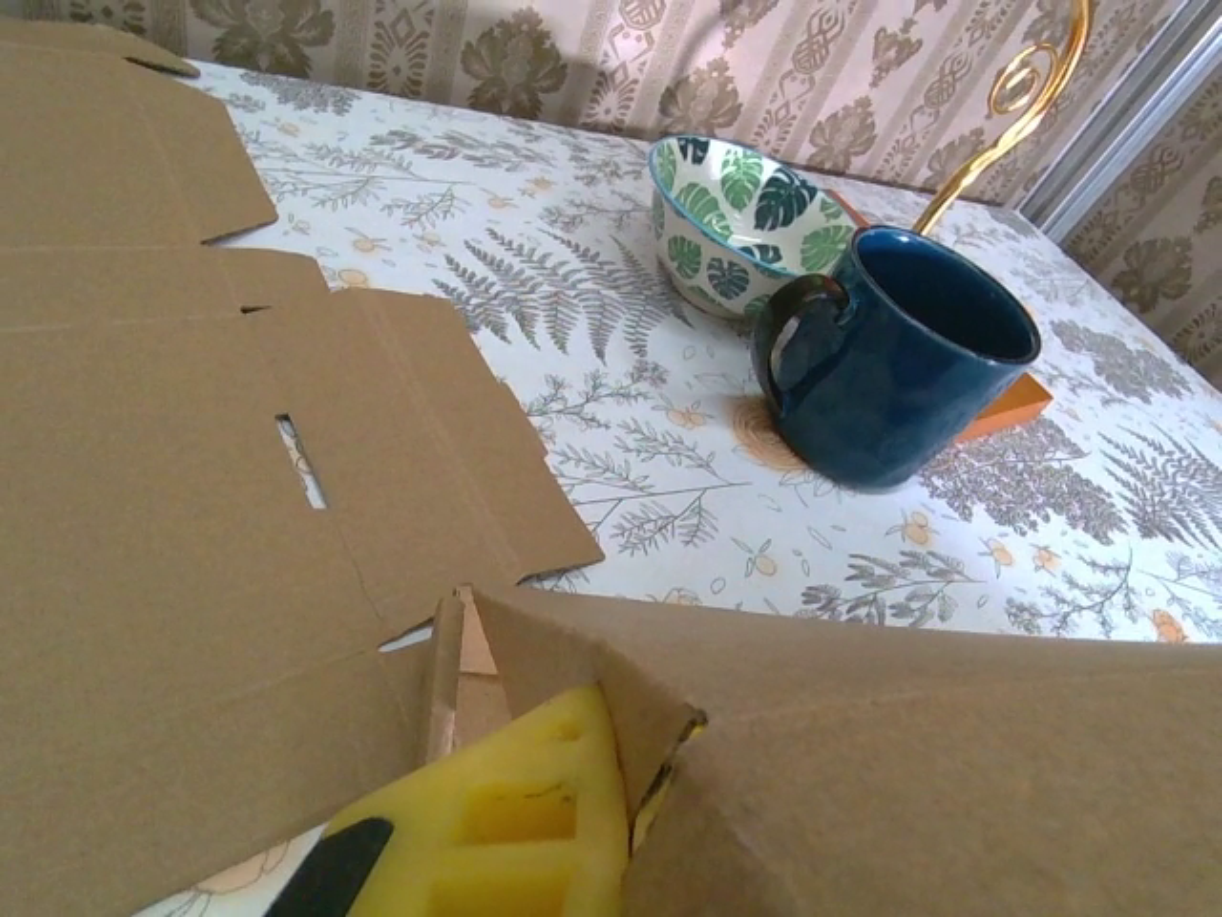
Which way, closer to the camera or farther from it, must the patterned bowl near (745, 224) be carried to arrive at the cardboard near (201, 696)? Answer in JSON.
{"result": "closer"}
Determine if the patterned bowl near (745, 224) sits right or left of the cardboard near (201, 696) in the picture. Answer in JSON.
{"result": "right"}
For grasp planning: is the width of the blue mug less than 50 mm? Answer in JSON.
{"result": false}
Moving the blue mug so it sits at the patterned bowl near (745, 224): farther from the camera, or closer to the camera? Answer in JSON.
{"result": "farther"}
